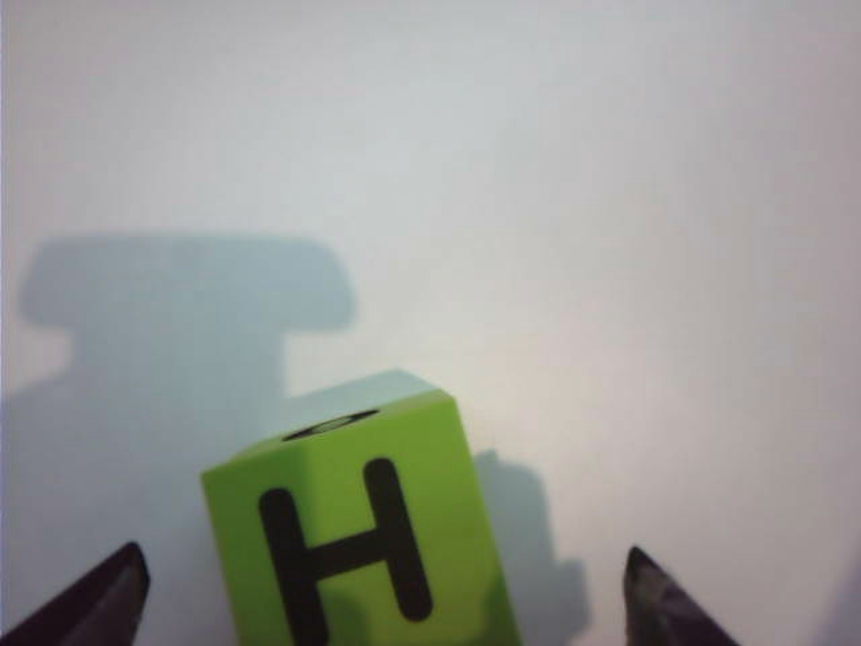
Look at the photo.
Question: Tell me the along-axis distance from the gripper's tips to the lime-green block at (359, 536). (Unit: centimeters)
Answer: 1.7

